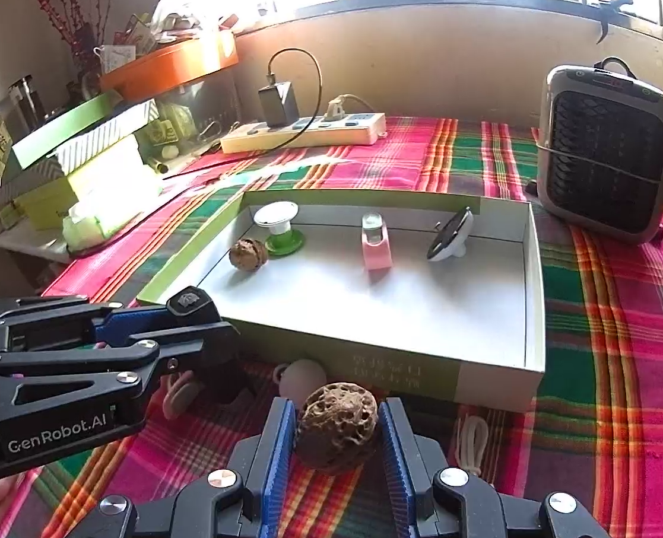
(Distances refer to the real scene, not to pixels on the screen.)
Euclidean point (138,63)–point (166,321)	60 centimetres
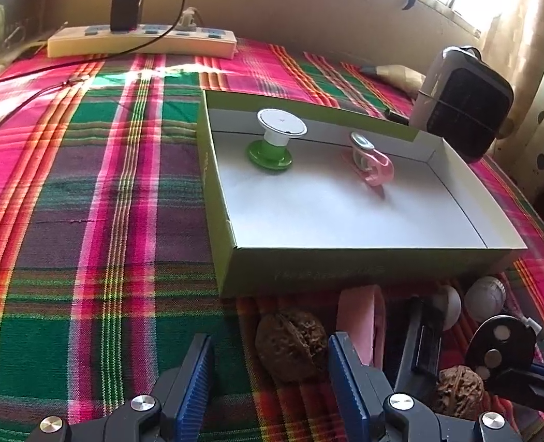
Euclidean point (526,143)–point (405,268)	92 centimetres
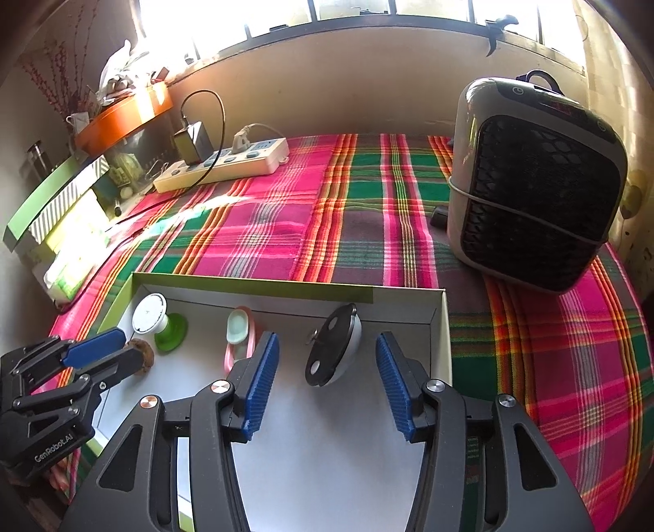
Euclidean point (365,168)–point (370,382)	25 centimetres
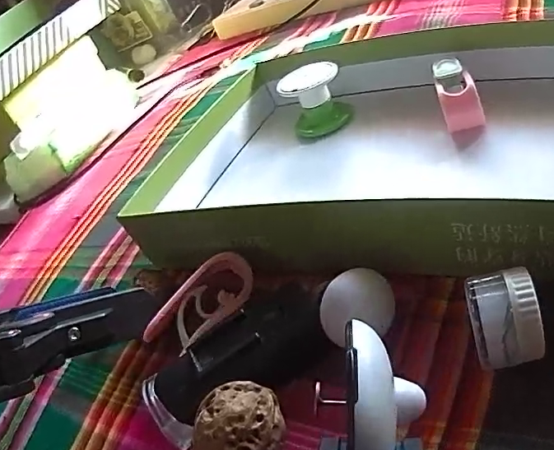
Euclidean point (2,60)–point (291,90)	36 centimetres
